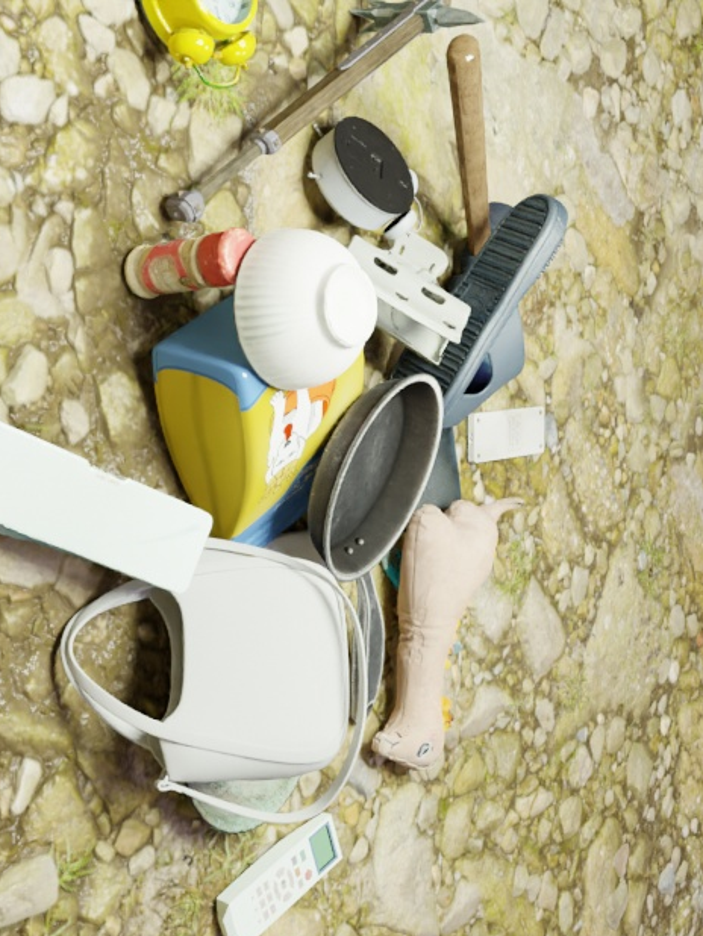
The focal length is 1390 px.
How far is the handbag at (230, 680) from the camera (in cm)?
105.3
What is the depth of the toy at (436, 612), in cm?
134.3
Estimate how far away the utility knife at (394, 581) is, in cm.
137.2
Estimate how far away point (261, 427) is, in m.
1.072
